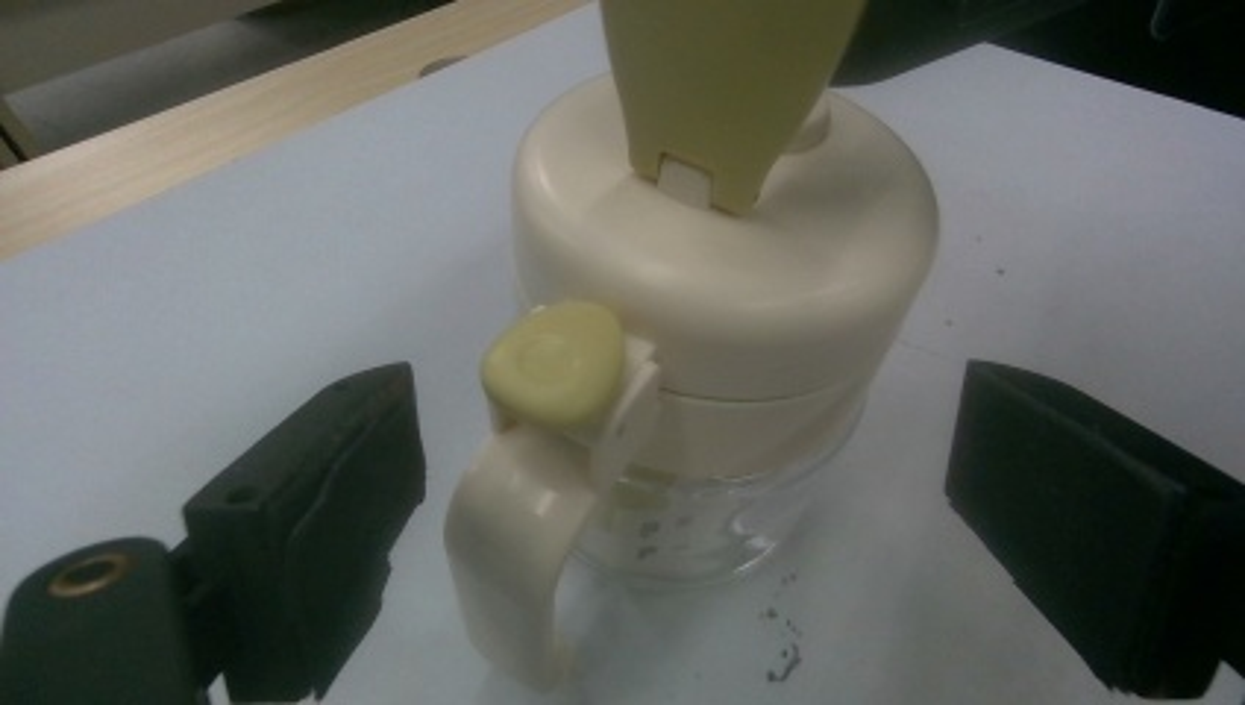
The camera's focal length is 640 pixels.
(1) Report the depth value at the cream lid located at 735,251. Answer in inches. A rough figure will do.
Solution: Around 4 inches.
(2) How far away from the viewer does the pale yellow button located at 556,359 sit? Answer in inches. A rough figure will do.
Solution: Around 3 inches.
